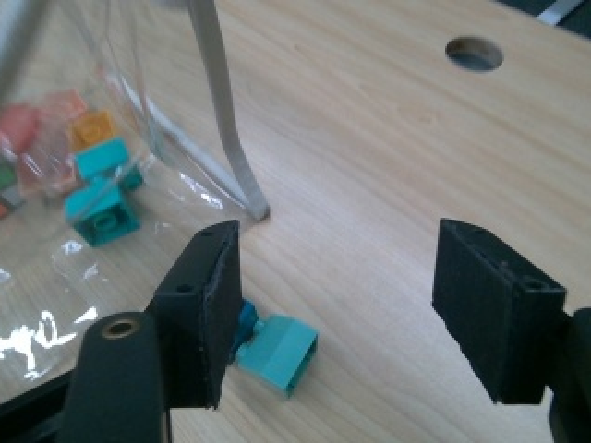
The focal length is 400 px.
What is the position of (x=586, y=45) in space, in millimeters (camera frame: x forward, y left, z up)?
(349, -259, 157)

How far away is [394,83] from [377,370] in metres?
0.228

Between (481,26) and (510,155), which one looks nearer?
(510,155)

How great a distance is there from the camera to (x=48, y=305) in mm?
234

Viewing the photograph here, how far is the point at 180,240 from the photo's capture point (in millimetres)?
254

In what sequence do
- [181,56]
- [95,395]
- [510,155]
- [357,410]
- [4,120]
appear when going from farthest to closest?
[181,56] > [510,155] > [4,120] > [357,410] > [95,395]

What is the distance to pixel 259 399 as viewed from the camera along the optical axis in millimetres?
204

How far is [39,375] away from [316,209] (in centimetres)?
18.2

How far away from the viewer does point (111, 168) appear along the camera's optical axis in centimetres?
24.8

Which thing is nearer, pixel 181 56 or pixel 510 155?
pixel 510 155

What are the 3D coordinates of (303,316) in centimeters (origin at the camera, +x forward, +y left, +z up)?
(22.7, -0.5, -5.4)

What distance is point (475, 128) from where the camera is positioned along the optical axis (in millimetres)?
299

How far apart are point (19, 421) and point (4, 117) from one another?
241 mm

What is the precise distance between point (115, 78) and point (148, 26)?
74mm

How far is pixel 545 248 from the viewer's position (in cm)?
24.5

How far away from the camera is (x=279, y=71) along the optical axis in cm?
33.8

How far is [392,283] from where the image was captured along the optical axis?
236mm
